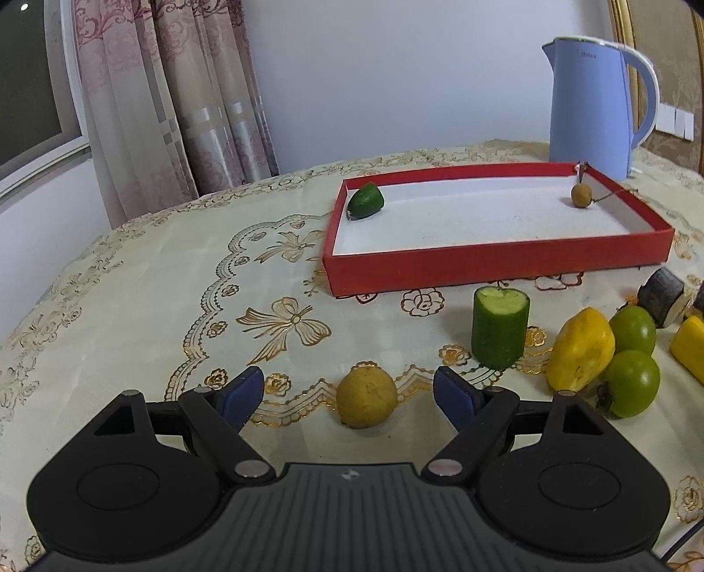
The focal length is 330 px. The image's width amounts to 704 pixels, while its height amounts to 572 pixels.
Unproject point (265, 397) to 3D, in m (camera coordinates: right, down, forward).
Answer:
(-0.049, 0.061, 0.180)

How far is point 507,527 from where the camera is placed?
41mm

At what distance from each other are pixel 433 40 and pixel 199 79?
2.470 feet

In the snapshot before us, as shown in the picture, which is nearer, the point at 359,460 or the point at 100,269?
the point at 359,460

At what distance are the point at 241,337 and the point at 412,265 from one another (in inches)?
5.13

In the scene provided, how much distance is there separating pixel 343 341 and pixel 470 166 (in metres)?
0.274

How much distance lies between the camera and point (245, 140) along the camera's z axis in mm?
980

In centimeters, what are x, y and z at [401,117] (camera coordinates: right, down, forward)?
(18.2, -62.0, 104.5)

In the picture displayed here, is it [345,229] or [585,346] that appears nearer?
[585,346]

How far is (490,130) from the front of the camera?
98.8cm

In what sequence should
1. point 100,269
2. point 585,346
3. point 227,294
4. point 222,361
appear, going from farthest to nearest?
point 100,269 > point 227,294 > point 222,361 > point 585,346

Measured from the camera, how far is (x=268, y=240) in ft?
1.145

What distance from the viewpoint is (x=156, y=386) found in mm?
198

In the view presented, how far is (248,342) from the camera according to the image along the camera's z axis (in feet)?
0.724

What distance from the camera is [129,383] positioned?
203 mm

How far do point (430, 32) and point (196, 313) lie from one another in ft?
3.685

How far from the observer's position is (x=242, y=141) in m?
0.982

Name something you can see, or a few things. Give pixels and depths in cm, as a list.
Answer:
- small brown longan (581,193): 28.7 cm
- yellow-brown round fruit (366,398): 14.5 cm
- blue electric kettle (594,106): 33.1 cm
- curtain (176,88): 66.5 cm
- red tray (497,263): 21.6 cm
- embroidered tablecloth (176,286): 30.7 cm
